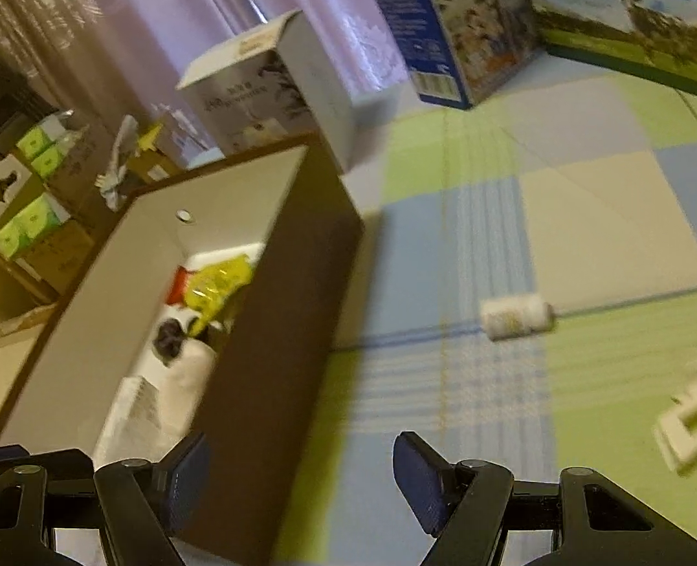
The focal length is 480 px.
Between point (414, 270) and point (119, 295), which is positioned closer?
point (414, 270)

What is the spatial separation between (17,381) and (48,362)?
0.125 feet

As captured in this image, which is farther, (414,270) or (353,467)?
(414,270)

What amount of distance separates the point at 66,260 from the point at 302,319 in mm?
1087

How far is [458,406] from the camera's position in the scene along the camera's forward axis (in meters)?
0.315

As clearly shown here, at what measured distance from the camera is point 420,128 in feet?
1.856

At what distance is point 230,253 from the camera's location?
21.40 inches

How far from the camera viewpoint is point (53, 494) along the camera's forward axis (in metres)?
0.073

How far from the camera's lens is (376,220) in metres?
0.482

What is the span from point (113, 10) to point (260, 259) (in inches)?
61.62

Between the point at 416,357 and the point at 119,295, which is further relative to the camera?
the point at 119,295

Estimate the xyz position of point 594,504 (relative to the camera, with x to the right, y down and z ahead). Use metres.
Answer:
(0.047, 0.040, 0.075)

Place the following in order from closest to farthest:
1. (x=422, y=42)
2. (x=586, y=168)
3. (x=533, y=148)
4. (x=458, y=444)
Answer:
(x=458, y=444)
(x=586, y=168)
(x=533, y=148)
(x=422, y=42)

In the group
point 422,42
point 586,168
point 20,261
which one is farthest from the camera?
point 20,261

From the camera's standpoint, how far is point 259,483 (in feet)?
0.928

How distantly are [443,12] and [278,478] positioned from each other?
1.607 ft

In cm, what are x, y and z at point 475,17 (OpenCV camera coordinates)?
(15.5, -31.6, 49.8)

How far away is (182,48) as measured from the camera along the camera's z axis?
1.453m

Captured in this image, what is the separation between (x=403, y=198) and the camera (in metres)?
0.488

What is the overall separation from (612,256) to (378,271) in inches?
8.03

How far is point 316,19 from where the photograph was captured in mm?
1365

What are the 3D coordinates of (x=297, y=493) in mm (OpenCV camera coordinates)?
(-34, 147, 314)

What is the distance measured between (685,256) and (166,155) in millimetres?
1100
